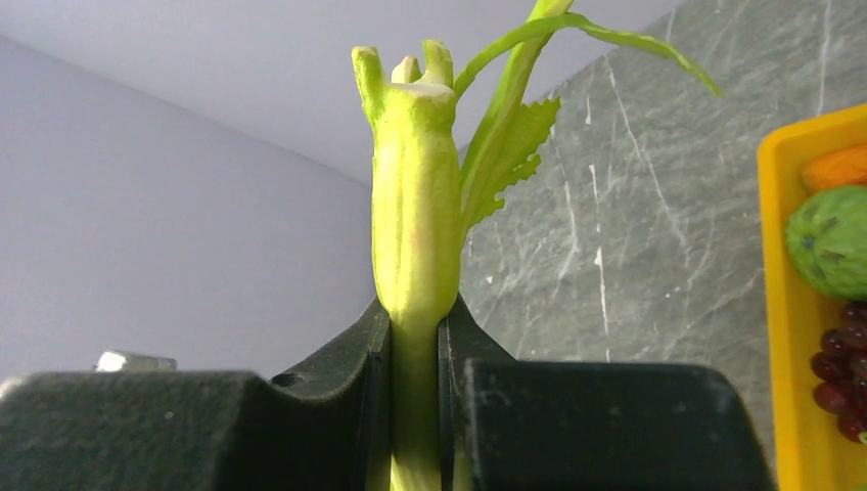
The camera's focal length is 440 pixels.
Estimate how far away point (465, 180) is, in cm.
12.5
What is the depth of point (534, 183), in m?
0.623
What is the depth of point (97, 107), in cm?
69.7
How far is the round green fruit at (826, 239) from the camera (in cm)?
28.1
